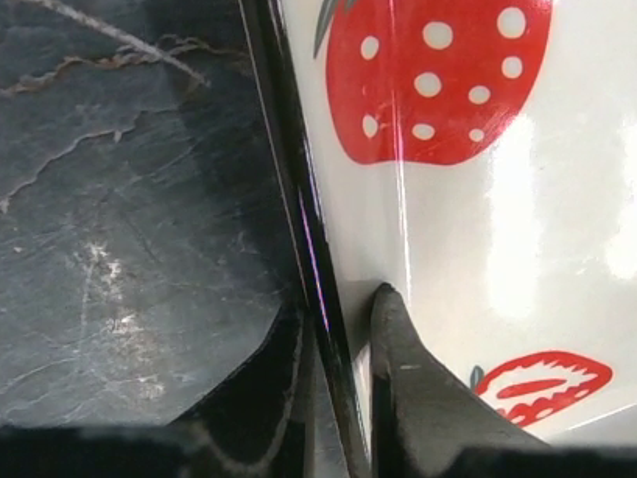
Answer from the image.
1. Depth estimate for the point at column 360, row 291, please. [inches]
6 inches
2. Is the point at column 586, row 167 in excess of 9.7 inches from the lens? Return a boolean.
false
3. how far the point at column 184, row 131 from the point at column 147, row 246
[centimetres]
3 centimetres
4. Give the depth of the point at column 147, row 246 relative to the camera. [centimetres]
13 centimetres
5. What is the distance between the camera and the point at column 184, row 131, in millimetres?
114 millimetres
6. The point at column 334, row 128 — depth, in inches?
5 inches
